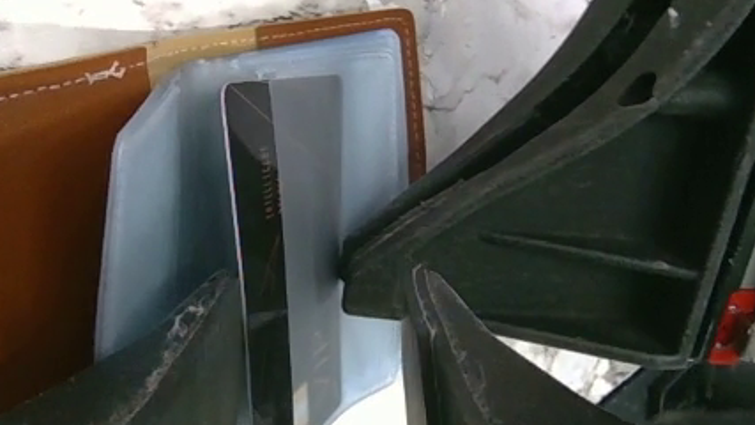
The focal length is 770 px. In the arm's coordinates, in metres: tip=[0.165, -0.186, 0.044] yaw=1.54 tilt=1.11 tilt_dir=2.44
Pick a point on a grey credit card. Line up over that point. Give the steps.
Grey credit card: pixel (282, 114)
Going straight down, the gripper lands at: (198, 262)
Offset right in the image ≈ 0.005 m
Offset up in the image ≈ 0.033 m
Image right, in the arm's axes = (cos(yaw), sin(yaw)) = (cos(1.54), sin(1.54)) = (0.031, 1.000)
Image up, in the arm's axes = (-sin(yaw), cos(yaw)) = (-1.000, 0.031)
Move = offset right × image right + offset up × image up = 0.005 × (0.031, 1.000) + 0.033 × (-1.000, 0.031) = (-0.033, 0.006) m
Goal = tip + move = (0.165, -0.186) + (-0.033, 0.006) = (0.132, -0.180) m
Length of the move = √((-0.033)² + 0.006²) = 0.034 m
Lined up to begin with (within 0.02 m)? 0.034 ≥ 0.02, so no
